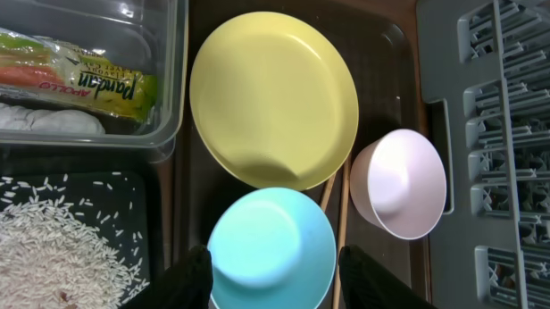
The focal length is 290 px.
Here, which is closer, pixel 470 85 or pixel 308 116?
pixel 308 116

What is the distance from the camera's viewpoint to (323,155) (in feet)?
1.056

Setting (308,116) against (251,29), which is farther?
(308,116)

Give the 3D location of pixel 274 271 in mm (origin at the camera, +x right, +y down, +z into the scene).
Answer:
(-1, 116, 285)

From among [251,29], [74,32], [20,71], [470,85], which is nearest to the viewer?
[20,71]

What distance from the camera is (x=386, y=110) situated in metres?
0.377

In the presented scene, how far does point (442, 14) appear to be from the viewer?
39.1cm

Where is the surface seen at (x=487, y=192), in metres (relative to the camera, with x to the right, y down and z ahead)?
(0.247, 0.044, 0.335)

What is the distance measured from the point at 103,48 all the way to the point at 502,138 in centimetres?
41.5

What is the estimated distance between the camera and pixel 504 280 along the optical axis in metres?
0.311

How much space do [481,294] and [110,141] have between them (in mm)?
404

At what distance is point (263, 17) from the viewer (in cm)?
29.2

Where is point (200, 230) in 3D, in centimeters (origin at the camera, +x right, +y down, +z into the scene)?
(-6.8, 7.0, 26.4)

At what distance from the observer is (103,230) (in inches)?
9.15

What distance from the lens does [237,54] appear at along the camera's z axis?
0.294 m

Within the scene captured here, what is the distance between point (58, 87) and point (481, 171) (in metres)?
0.436

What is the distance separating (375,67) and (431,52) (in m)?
0.093

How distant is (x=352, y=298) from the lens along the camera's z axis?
8.2 cm

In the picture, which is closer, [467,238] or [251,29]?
[251,29]

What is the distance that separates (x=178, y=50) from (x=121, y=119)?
0.101 m

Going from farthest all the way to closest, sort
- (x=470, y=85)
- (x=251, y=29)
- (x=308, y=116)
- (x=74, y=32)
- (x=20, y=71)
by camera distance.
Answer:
(x=470, y=85) > (x=308, y=116) > (x=251, y=29) > (x=74, y=32) > (x=20, y=71)

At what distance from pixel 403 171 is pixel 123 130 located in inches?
12.34

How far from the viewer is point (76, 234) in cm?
22.4
